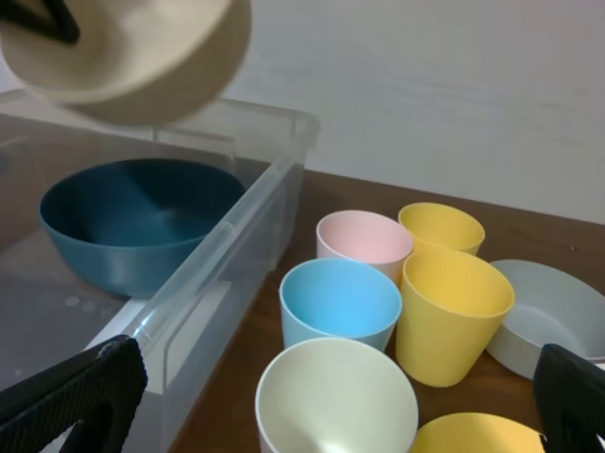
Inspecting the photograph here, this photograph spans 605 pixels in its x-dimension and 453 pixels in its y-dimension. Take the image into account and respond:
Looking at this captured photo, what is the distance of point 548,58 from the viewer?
1.558 feet

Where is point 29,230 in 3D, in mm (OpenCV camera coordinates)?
(-265, 4, 417)

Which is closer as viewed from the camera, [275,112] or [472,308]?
[472,308]

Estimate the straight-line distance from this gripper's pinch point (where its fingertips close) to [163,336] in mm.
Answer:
90

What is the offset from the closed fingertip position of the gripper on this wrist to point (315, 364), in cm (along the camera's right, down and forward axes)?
(0.1, 4.2, 13.1)

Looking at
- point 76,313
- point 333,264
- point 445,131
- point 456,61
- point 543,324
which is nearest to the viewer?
point 333,264

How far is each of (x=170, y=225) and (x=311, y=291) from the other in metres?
0.191

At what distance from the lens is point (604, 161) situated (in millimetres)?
515

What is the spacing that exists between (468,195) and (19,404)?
23.67 inches

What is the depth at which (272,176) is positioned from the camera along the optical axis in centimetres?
27.9

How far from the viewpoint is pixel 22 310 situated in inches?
13.10

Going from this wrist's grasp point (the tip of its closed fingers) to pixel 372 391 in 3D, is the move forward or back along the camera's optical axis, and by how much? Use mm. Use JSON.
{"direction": "forward", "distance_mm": 125}

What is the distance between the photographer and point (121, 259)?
0.305 metres

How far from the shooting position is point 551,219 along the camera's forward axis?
55.4 cm

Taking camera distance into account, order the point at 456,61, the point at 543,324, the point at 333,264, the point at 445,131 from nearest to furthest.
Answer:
the point at 333,264, the point at 543,324, the point at 456,61, the point at 445,131

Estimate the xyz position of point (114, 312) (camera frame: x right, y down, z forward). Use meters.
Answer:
(-0.150, 0.069, 0.338)

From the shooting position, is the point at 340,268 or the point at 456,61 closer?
the point at 340,268

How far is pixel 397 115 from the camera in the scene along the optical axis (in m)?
0.554

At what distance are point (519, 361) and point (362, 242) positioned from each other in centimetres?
15.5

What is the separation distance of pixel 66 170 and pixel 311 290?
12.25 inches

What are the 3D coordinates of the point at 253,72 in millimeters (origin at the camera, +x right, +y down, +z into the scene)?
(-66, -215, 575)

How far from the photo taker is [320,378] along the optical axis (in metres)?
0.231

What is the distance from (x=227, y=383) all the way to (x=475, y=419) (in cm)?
16.5

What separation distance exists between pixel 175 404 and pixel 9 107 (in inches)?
11.78

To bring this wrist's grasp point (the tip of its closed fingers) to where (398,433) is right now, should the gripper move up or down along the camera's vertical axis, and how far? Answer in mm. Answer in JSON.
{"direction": "down", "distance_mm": 68}

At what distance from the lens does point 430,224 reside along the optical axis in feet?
1.246
